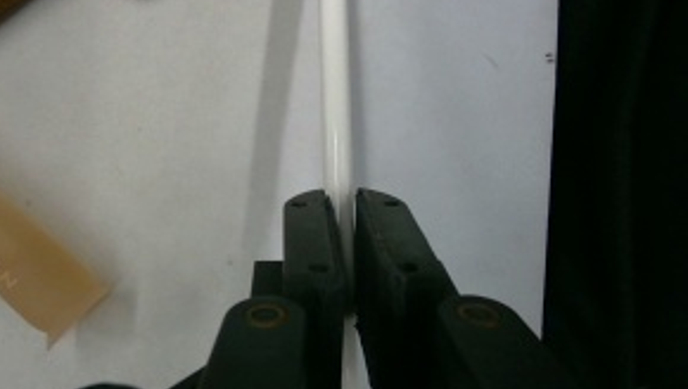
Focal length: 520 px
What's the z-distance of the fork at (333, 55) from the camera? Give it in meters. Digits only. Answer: 0.138
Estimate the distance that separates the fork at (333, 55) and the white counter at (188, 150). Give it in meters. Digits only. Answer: 0.047
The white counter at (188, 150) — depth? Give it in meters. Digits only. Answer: 0.137
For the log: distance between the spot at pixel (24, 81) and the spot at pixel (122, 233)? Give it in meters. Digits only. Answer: 0.049
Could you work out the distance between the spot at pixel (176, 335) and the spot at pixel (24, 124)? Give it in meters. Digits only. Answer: 0.070
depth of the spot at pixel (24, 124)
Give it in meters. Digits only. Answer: 0.131
